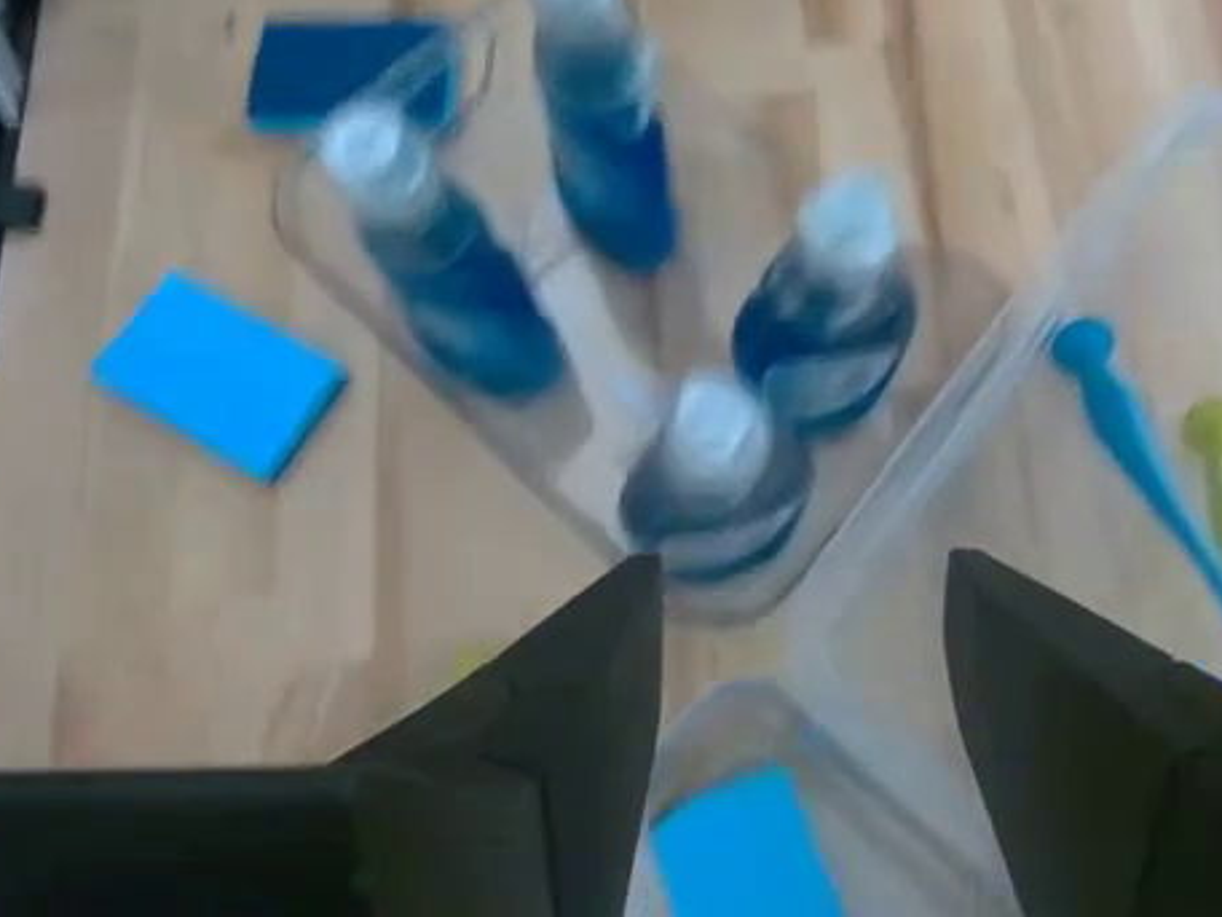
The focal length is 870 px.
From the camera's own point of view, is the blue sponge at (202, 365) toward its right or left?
left

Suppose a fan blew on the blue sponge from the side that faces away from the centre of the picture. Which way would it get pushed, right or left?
right

